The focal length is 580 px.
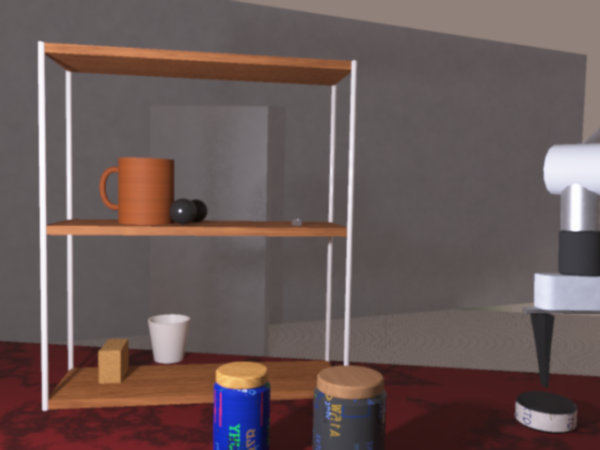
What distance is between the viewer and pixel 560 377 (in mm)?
1070

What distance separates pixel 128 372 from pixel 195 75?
533 mm

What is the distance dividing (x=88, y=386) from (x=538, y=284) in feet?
2.340

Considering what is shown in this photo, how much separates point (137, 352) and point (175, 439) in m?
0.427

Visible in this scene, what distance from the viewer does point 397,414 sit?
34.79 inches

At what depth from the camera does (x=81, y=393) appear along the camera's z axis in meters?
0.921

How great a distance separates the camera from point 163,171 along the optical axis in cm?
93.2

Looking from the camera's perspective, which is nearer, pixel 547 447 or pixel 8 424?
pixel 547 447

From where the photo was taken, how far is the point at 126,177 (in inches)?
36.31

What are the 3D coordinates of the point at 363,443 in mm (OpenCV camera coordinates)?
(70, 242, 635)

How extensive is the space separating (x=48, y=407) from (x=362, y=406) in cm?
52.5

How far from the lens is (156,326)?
1.108 metres

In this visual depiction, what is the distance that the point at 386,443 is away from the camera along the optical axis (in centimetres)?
78.4

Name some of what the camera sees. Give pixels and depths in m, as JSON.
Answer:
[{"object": "jar", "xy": [349, 409], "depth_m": 0.631}, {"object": "cup", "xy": [169, 337], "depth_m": 1.110}, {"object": "box", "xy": [113, 361], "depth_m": 0.964}, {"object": "ball", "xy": [183, 211], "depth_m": 0.925}]

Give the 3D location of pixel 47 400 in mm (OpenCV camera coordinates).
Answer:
(-383, 267, 885)

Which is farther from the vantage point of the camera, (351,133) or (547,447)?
(351,133)

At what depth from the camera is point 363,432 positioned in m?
0.634
